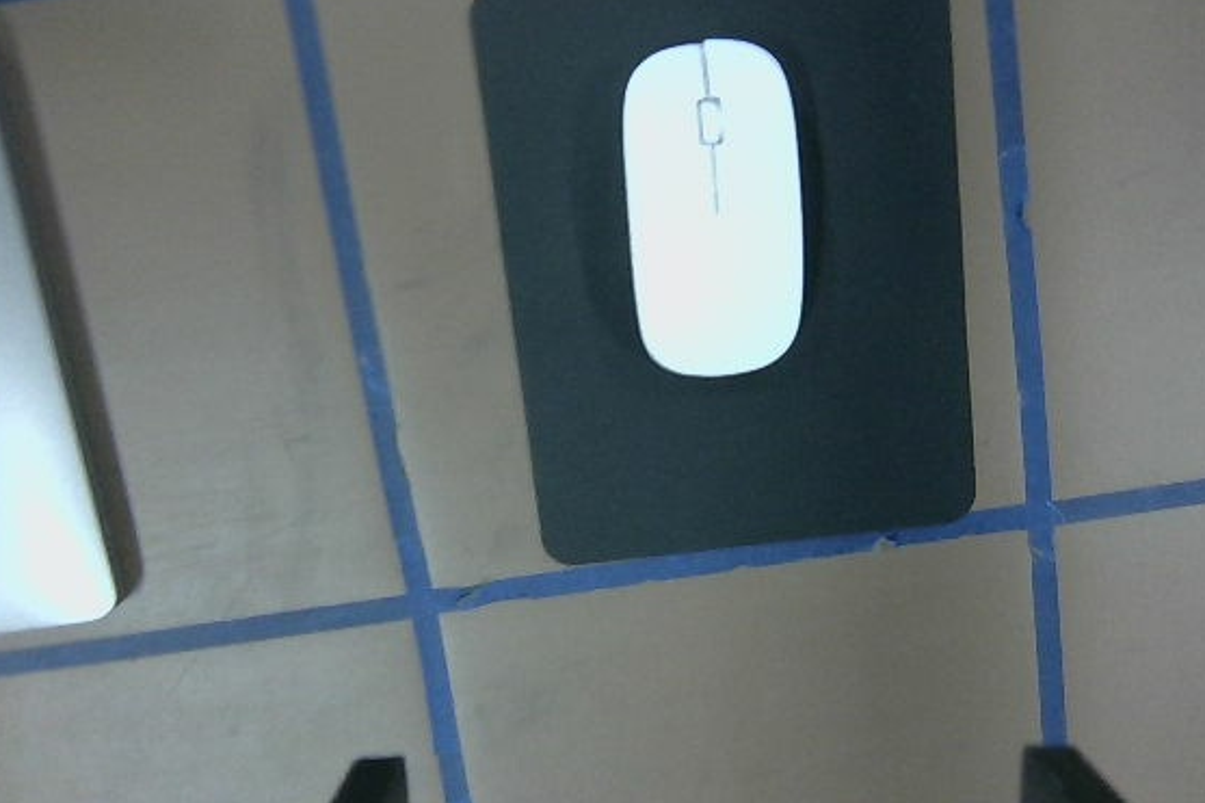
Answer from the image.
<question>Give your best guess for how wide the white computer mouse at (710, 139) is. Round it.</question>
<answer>6 centimeters</answer>
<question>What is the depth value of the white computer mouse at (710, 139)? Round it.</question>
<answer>34 centimeters</answer>
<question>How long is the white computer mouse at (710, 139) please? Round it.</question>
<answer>11 centimeters</answer>
